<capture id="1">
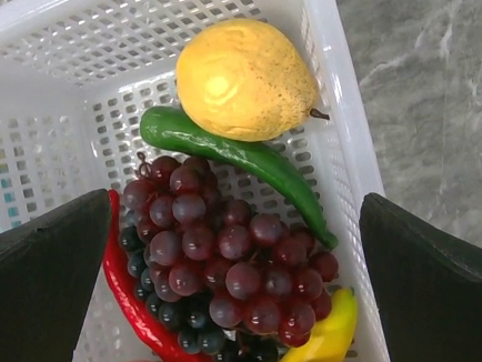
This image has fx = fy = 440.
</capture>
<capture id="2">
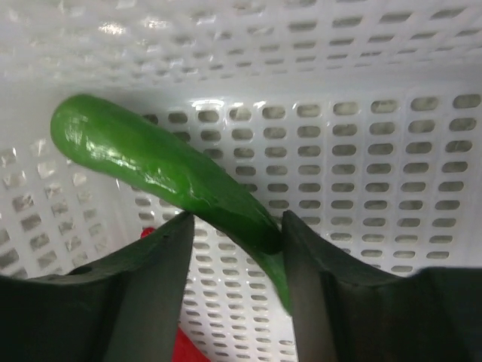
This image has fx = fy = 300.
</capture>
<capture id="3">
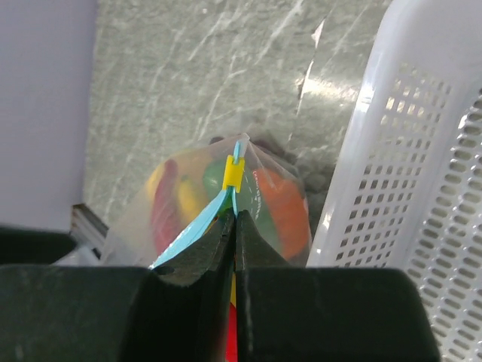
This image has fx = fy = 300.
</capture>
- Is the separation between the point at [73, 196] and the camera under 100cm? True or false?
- True
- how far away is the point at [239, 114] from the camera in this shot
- Approximately 36.7cm
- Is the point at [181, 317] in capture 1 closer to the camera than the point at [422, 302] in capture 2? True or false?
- False
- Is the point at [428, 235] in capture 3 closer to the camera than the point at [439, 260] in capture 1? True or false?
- False
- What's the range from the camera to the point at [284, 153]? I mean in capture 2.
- Approximately 14.3cm
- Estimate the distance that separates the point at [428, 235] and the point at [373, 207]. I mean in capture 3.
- Approximately 7.7cm
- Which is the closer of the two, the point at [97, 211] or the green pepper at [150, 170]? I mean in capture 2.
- The green pepper at [150, 170]
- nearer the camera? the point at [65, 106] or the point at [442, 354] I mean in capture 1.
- The point at [442, 354]
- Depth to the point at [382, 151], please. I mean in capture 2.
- Approximately 13.4cm
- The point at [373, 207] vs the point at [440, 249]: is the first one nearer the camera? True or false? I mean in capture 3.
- True
